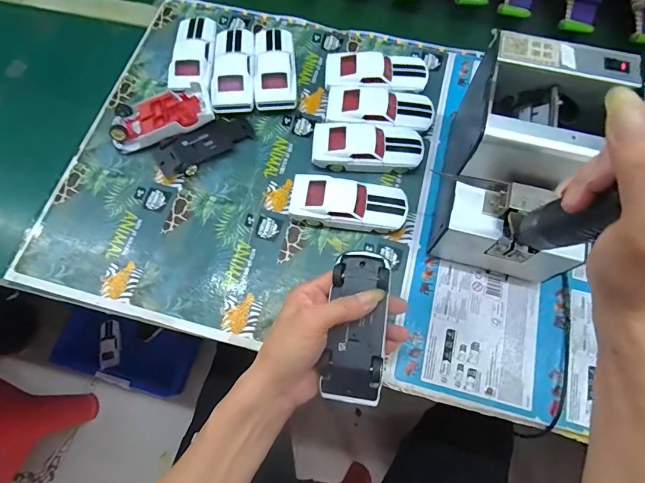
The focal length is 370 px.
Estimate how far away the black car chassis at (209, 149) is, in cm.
45.6
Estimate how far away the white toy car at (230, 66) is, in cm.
48.4
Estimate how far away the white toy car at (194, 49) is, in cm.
49.5
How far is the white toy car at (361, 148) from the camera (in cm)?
44.3
